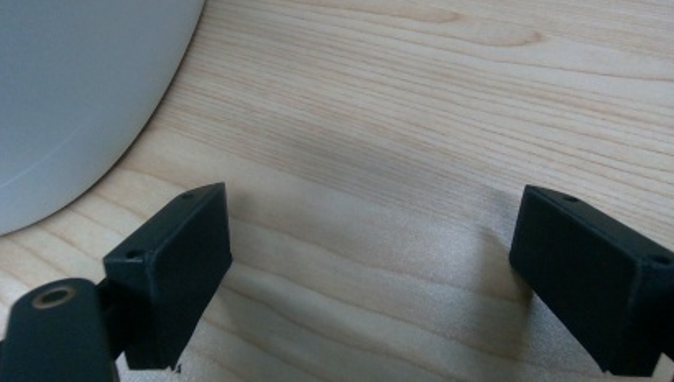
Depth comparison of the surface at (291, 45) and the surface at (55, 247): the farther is the surface at (291, 45).
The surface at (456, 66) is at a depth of 5 inches.
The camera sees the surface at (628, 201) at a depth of 4 inches.
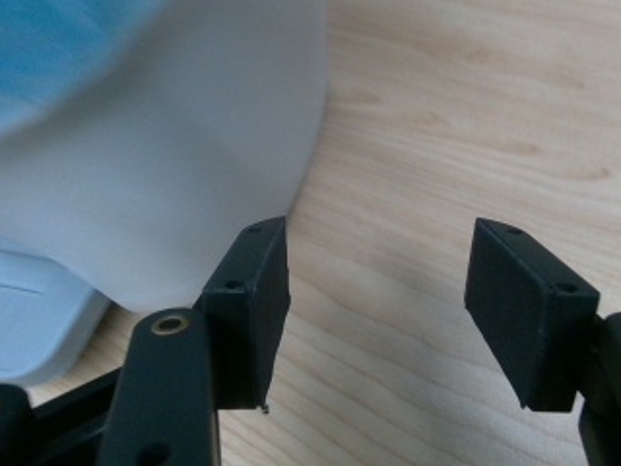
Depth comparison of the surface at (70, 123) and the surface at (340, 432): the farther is the surface at (340, 432).
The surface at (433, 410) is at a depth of 6 inches.
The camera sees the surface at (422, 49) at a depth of 10 inches.
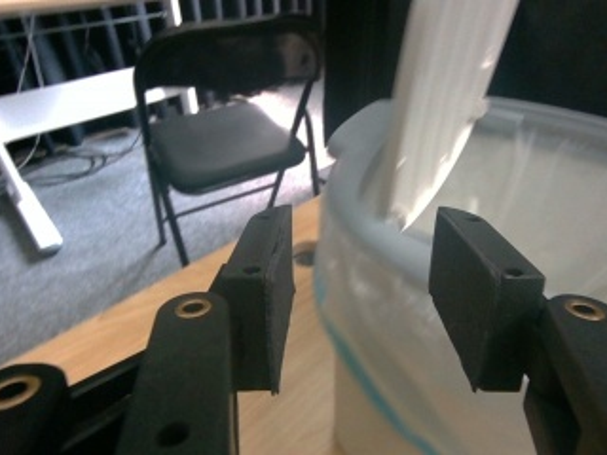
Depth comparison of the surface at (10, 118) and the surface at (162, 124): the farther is the surface at (10, 118).
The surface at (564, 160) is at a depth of 10 inches.
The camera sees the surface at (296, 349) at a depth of 16 inches.
